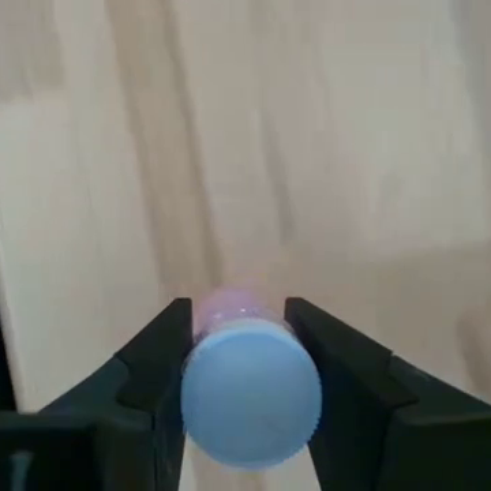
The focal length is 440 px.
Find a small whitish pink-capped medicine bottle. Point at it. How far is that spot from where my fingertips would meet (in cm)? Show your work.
Where the fingertips would meet: at (245, 317), depth ≈ 10.9 cm
Small whitish pink-capped medicine bottle: at (235, 386), depth ≈ 7.6 cm
Forward = object depth - fingertip depth = 7.6 - 10.9 = -3.3 cm
Right of the fingertips ≈ -0.5 cm
Down from the fingertips ≈ 0.6 cm
Straight-line distance = √(forward² + right² + down²) = √((-3.3)² + (-0.5)² + 0.6²) = 3.4 cm
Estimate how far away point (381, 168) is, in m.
0.153
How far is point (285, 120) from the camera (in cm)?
15.9
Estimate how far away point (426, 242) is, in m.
0.150
